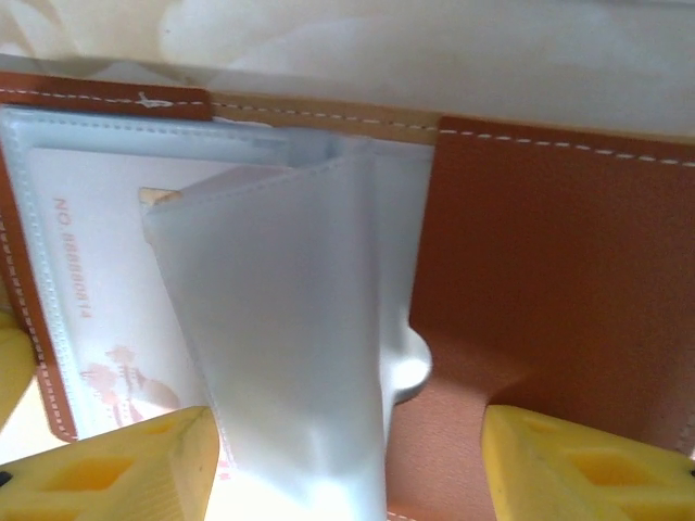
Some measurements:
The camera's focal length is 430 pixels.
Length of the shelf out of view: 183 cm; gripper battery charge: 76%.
[request] Is distance camera to the spot at pixel x=328, y=307 smaller than 0.2 metres? Answer yes or no.
[reply] Yes
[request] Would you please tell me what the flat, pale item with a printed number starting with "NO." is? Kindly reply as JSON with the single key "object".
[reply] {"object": "printed card or paper insert"}
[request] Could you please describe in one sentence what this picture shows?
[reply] A wrist or hand-held camera looks down at an open brown leather-like wallet with clear plastic sleeves, one holding a pale printed card, while yellow gripper fingers reach in from the lower edge.
[request] In this picture, how far from the camera is the point at x=92, y=293 (metres)?
[reply] 0.103 metres
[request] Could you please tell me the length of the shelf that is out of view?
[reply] 183 cm
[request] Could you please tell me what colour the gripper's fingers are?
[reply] The gripper's fingers are yellow.
[request] Does the spot at pixel x=661, y=479 sit beyond the 0.04 metres mark from the camera? Answer yes or no.
[reply] Yes
